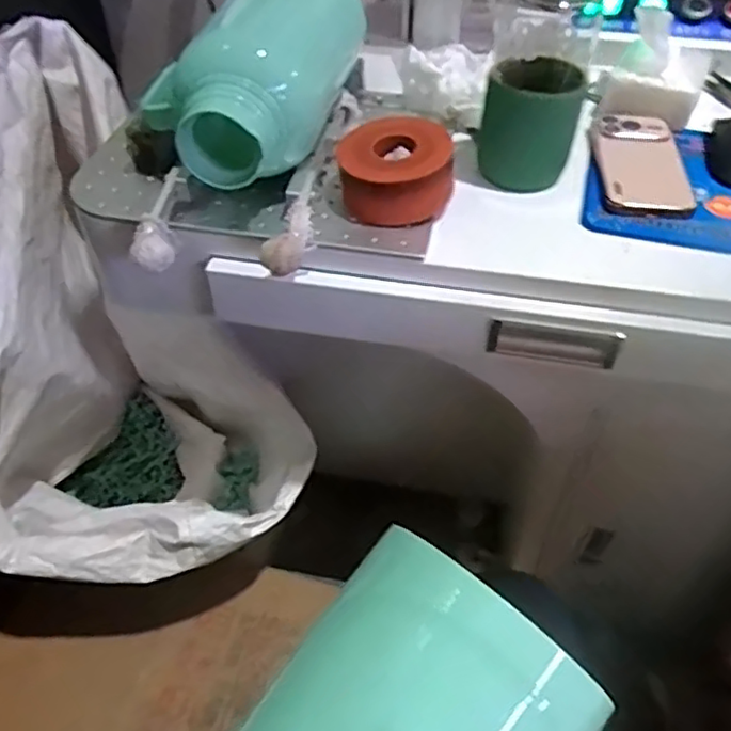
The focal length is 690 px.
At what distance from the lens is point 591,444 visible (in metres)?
0.734

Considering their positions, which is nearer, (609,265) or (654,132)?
(609,265)

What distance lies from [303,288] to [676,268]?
0.310 meters

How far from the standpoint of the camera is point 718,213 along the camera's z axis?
610 mm

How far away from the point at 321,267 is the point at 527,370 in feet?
0.705

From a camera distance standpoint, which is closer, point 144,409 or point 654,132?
point 654,132

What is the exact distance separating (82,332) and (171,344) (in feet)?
1.552

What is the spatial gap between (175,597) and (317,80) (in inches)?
29.83

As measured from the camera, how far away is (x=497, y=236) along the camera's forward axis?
0.593 meters

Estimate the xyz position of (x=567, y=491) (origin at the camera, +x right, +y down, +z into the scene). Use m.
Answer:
(0.228, 0.142, 0.792)

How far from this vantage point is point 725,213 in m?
0.611

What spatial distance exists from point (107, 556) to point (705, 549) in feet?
2.223

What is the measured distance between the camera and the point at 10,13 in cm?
93.4

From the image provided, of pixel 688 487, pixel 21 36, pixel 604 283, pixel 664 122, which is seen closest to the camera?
pixel 604 283

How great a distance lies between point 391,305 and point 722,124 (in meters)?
0.392

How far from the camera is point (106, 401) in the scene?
1054 mm

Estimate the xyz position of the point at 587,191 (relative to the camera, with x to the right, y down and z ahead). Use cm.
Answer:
(20.3, -15.9, 63.0)

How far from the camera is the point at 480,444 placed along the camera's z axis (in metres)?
1.193

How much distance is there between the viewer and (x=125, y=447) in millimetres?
1160

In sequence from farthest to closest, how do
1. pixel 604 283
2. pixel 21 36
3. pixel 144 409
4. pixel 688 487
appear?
pixel 144 409 → pixel 21 36 → pixel 688 487 → pixel 604 283

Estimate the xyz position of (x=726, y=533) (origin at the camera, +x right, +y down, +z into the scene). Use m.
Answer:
(0.398, 0.184, 0.775)

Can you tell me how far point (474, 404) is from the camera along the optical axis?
1.165m
